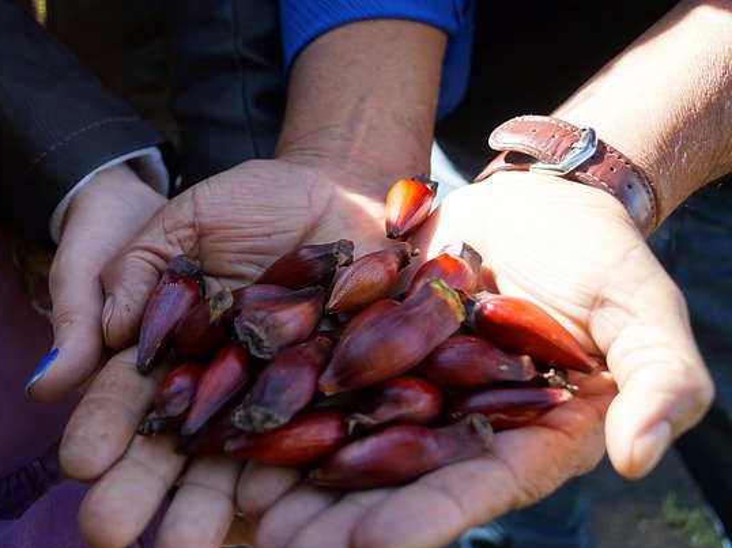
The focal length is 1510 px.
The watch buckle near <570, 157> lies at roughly 51.6 cm from the camera.
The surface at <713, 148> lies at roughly 54.9 cm from the camera.
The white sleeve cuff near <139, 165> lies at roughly 59.4 cm from the camera.
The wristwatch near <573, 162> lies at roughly 51.5 cm from the camera.
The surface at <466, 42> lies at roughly 63.5 cm from the camera.
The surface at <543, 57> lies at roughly 61.4 cm from the camera.
